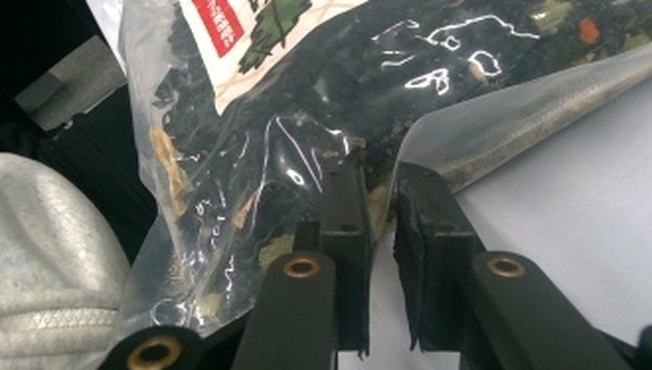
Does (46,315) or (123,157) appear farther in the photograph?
(123,157)

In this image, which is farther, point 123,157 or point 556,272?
point 123,157

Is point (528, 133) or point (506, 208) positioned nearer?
point (528, 133)

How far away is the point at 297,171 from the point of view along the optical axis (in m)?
0.094

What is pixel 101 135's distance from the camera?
327mm

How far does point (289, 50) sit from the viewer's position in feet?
0.373

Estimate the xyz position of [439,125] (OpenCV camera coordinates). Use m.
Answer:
(0.024, -0.013, 0.090)

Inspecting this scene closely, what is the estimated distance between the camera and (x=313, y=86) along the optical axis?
100 millimetres

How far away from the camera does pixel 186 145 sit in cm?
12.4

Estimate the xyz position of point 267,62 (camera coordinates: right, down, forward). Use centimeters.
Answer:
(-1.6, -3.4, 11.9)

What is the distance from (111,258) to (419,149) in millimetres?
187

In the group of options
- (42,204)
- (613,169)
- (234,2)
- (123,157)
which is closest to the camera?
(613,169)

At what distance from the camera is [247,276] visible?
0.094 metres

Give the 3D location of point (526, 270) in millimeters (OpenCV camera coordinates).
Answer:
(31, 13, 65)

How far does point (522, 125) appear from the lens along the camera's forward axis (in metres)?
0.092

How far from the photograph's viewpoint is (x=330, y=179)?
9.0cm

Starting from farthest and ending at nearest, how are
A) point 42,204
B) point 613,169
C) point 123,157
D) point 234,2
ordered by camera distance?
1. point 123,157
2. point 42,204
3. point 234,2
4. point 613,169

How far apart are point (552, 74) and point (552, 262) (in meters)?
0.047

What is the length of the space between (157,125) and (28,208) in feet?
0.517

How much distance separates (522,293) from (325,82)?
0.204 feet

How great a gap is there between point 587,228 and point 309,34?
0.287 feet

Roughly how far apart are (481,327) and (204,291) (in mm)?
60

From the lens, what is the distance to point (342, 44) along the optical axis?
0.337 ft
